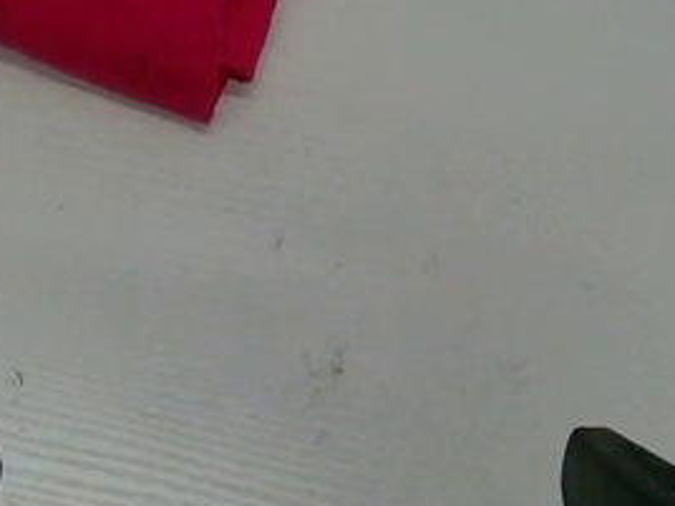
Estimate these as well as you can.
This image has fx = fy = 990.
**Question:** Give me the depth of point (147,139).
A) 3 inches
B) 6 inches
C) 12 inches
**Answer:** C

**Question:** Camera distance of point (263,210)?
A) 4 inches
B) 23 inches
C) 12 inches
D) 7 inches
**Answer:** C

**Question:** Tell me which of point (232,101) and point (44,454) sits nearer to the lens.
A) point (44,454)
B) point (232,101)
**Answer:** A

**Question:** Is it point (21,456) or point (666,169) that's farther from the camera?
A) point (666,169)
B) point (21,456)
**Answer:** A

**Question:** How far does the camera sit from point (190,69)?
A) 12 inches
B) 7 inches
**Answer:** A

